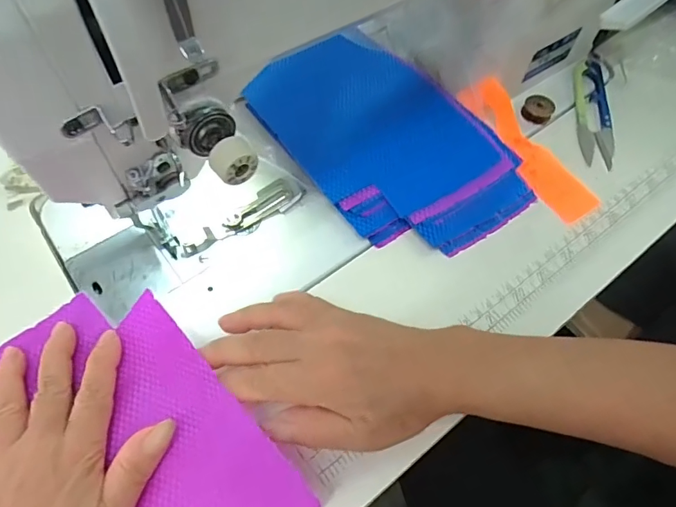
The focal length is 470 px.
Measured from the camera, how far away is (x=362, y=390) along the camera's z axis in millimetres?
230

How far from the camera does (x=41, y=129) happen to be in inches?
6.90

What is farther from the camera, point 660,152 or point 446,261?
point 660,152

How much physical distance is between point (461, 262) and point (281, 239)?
0.128 metres

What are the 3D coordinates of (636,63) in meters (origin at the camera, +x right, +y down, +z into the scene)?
(0.272, -0.173, 0.426)

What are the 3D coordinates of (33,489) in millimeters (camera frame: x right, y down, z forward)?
(-144, 112, 220)

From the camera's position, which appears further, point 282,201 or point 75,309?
point 282,201

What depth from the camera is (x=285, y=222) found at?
1.118ft

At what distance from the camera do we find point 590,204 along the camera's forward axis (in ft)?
1.140

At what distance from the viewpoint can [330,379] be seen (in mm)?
232

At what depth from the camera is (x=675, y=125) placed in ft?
1.298

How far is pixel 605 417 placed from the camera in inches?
9.08

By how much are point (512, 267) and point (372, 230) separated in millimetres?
100

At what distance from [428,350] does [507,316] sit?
86 mm

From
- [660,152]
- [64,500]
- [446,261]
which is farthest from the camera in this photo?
[660,152]

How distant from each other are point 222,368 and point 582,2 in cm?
37.6

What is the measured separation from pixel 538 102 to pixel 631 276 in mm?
246

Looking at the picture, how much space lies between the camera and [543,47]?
370mm

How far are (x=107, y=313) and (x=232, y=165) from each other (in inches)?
6.23

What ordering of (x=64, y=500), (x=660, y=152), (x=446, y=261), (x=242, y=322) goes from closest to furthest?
(x=64, y=500) → (x=242, y=322) → (x=446, y=261) → (x=660, y=152)

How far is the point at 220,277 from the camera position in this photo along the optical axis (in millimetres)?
317

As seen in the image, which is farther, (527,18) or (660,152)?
(660,152)

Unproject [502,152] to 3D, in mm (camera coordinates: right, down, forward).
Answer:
(122, -75, 346)
